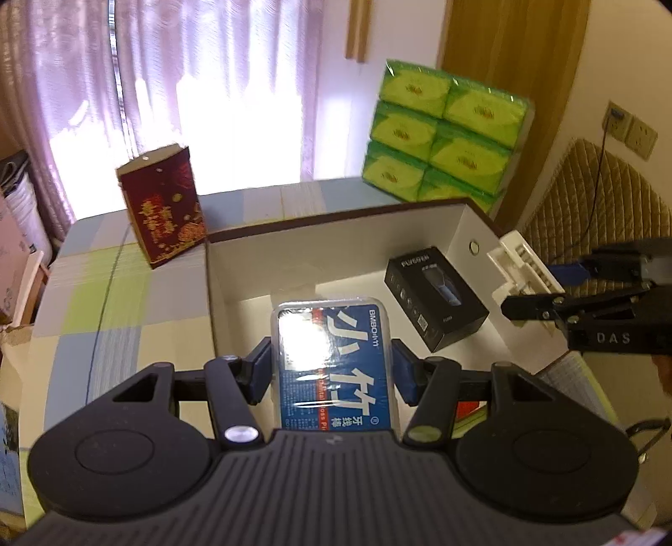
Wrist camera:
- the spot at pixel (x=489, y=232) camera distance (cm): 36.9
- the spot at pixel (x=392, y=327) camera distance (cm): 38.7
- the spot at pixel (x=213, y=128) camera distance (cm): 119.8
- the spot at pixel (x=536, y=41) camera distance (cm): 47.1
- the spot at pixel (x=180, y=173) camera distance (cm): 35.1
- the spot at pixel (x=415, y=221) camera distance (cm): 39.3
